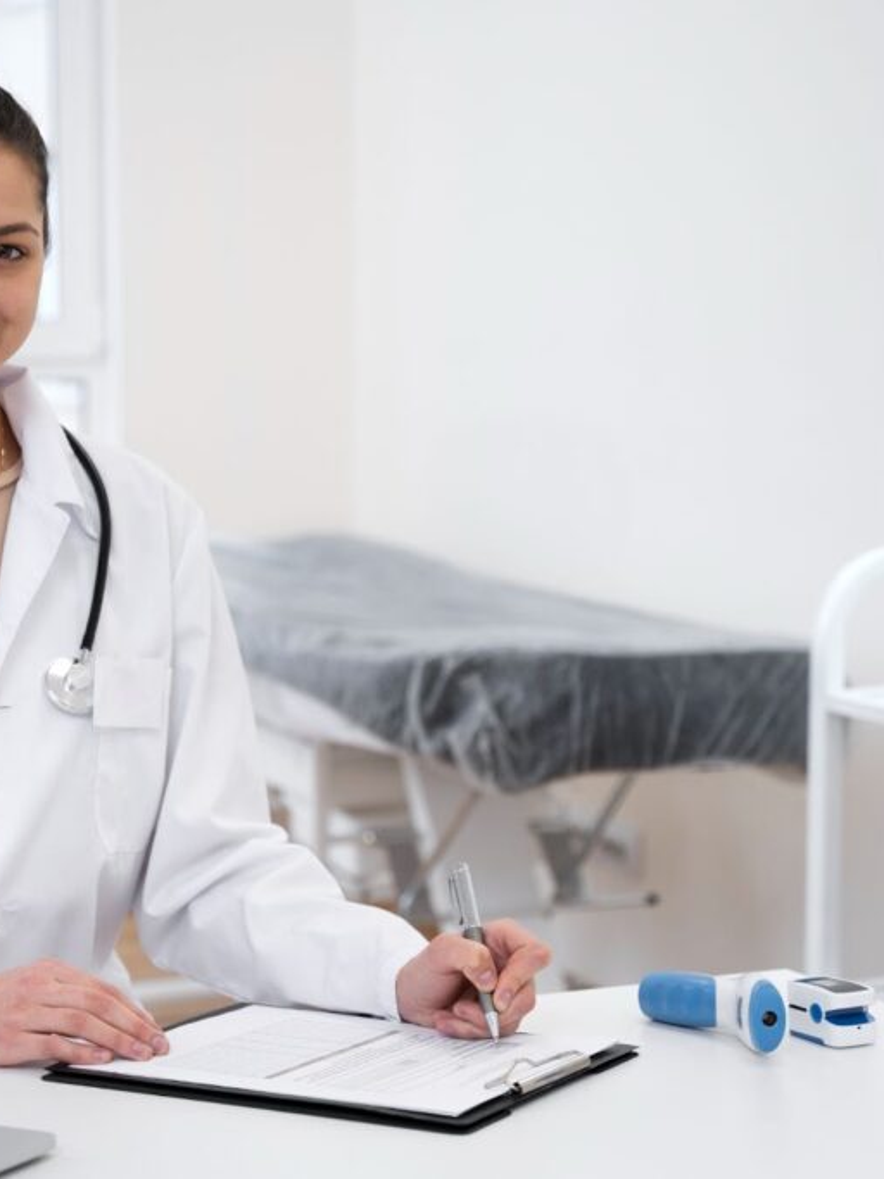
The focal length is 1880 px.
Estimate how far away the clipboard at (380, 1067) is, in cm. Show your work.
Edges: (49, 1078), (636, 1048)
True span: about 32.0 cm
Span in pixels = sqrt((636 - 49)^2 + (1078 - 1048)^2) = 588 px
Distance = focal length * true span / span in pixels = 1880 * 32.0 / 588 = 102.3 cm
